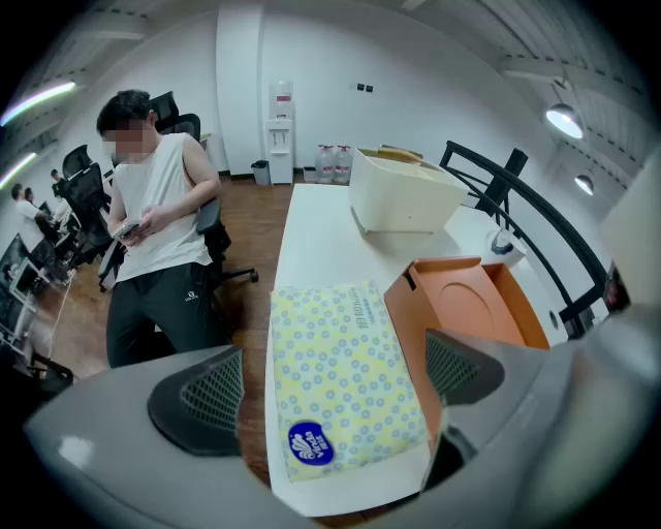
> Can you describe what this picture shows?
A fisheye view of an office shows a white table holding a patterned pack, an orange box and a cream-colored bin, with a person in a sleeveless white top looking at a phone nearby.
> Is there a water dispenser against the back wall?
Yes, there is.
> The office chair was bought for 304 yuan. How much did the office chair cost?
304 yuan
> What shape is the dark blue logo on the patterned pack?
The logo is roughly oval.
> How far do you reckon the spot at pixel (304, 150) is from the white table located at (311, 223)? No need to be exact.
about 216 cm
